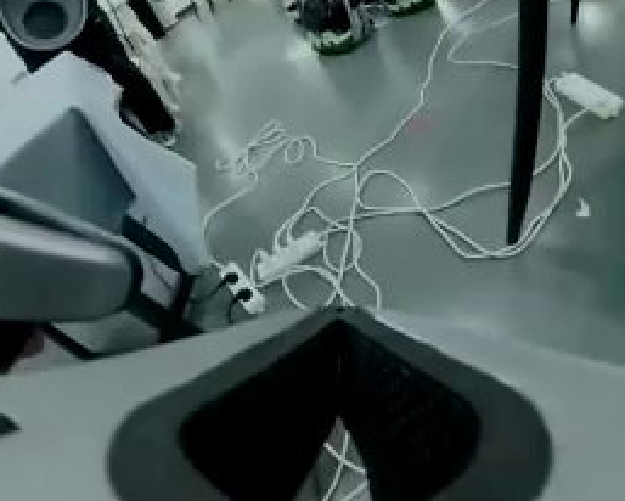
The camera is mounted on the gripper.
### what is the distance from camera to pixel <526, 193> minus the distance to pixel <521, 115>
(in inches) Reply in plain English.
The gap is 5.7 inches.

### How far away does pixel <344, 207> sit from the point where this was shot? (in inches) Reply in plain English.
About 44.9 inches from the camera.

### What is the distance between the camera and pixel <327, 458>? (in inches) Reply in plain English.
Pixel <327, 458> sits about 30.6 inches away.

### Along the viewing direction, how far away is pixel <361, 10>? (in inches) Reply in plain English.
66.0 inches.

